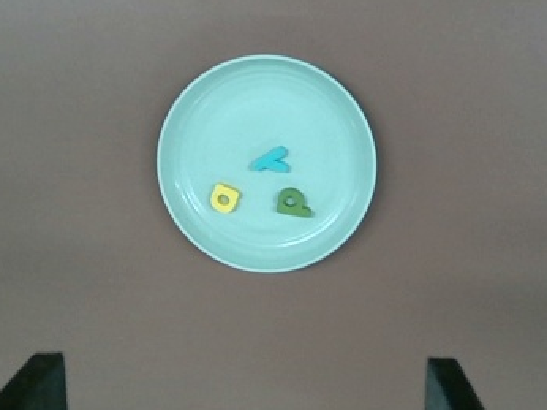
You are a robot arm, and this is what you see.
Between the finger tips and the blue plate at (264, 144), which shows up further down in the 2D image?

the finger tips

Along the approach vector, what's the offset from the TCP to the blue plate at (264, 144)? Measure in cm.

40.9cm

